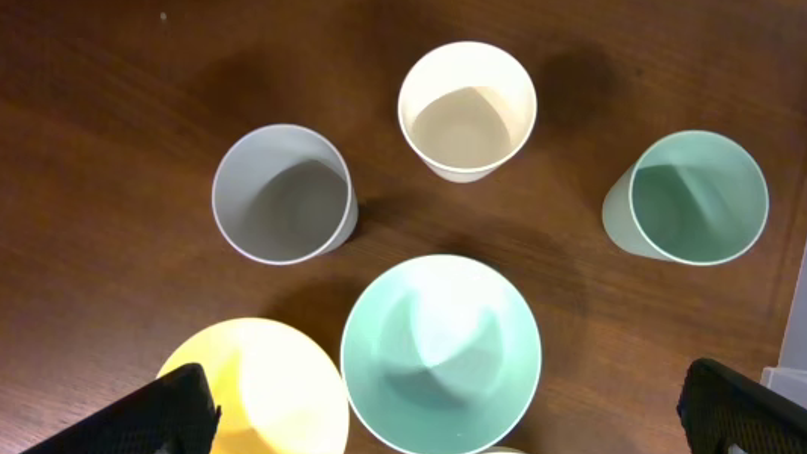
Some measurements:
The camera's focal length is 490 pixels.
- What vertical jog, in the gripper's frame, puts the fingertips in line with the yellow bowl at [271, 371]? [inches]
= down 6.8
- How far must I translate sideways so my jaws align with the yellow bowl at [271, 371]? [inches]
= left 4.9
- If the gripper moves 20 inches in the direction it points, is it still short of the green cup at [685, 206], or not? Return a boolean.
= False
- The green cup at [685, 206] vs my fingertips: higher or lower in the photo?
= Higher
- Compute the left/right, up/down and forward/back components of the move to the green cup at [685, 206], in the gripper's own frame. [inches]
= right 6.4, down 2.9, forward 9.5
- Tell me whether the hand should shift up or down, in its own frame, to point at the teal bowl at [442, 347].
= down
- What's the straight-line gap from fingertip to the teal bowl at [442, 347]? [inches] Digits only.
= 9.9
